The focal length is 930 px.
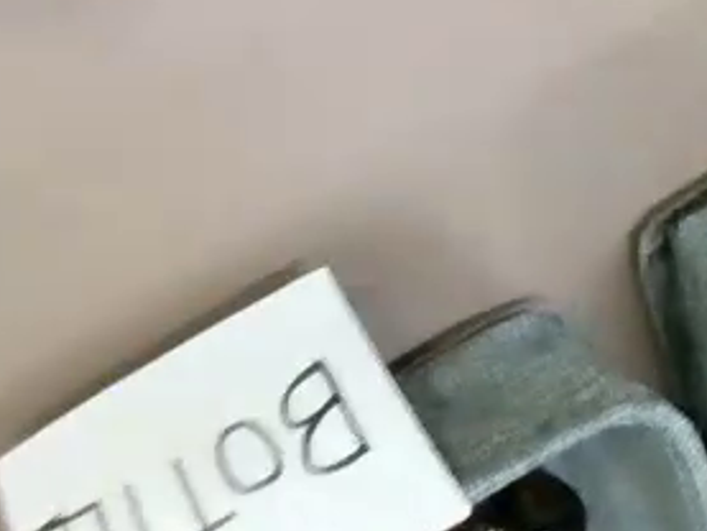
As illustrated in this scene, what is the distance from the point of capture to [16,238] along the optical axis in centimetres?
29.0

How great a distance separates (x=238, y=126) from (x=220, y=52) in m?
0.03

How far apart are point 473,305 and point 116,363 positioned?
0.13 meters

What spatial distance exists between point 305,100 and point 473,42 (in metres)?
0.06

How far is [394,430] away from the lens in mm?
267

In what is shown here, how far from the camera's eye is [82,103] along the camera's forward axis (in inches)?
11.20

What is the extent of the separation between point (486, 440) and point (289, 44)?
0.14m

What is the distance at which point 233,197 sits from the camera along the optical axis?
30.5cm

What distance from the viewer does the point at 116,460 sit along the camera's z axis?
0.28 metres

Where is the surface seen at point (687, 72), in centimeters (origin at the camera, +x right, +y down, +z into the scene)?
(12.5, -7.6, 33.3)

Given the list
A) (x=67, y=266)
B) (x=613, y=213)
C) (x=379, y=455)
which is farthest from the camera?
(x=613, y=213)

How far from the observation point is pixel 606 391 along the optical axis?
0.886ft

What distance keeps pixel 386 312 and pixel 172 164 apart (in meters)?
0.09

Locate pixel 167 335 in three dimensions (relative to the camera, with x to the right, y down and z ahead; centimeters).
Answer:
(-6.4, 2.3, 31.1)

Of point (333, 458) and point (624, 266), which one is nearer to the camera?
point (333, 458)

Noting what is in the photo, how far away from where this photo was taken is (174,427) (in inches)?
11.13

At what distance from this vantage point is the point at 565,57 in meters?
0.32

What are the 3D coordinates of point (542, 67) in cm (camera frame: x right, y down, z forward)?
(6.5, -7.1, 31.8)

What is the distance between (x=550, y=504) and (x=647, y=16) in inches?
7.19

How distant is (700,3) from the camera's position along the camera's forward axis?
0.33 meters

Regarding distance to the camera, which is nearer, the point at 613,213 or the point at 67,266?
the point at 67,266

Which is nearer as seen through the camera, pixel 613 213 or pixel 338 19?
pixel 338 19

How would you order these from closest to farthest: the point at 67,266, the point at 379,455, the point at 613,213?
the point at 379,455 < the point at 67,266 < the point at 613,213
